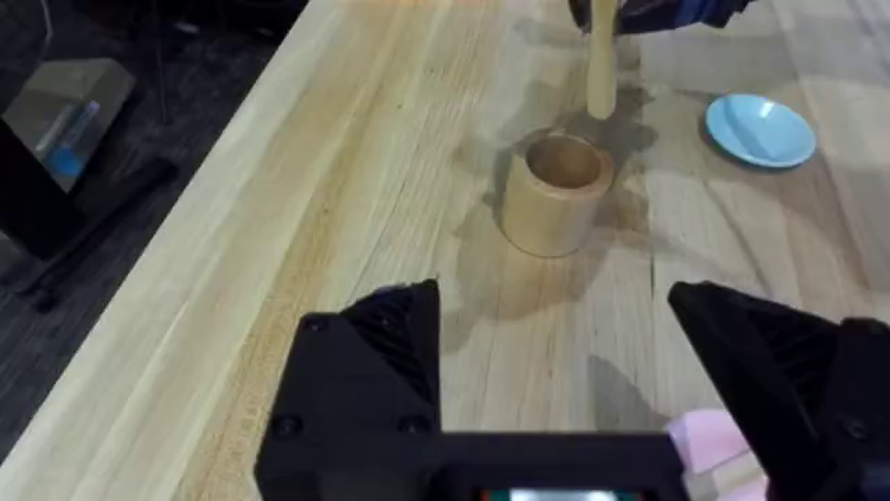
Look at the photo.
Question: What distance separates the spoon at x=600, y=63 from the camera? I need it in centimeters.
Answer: The camera is 22.9cm from the spoon at x=600, y=63.

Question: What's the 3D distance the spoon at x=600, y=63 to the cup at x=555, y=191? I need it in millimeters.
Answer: That's roughly 73mm.

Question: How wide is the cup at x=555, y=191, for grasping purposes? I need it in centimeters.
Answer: Just about 5.5cm.

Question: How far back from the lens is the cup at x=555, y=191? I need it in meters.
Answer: Maybe 0.280m.

